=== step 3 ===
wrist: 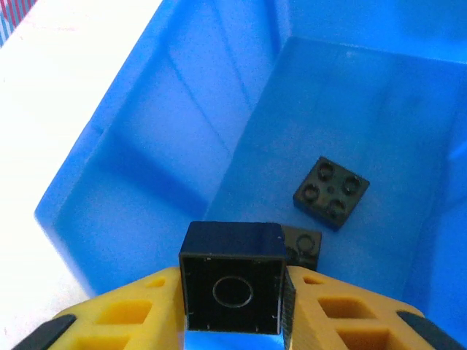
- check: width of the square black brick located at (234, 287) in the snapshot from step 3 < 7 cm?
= Yes
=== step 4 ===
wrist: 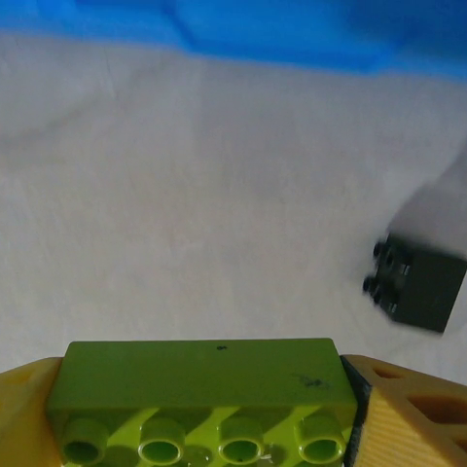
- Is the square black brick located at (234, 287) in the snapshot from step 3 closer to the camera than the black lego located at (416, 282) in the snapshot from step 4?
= Yes
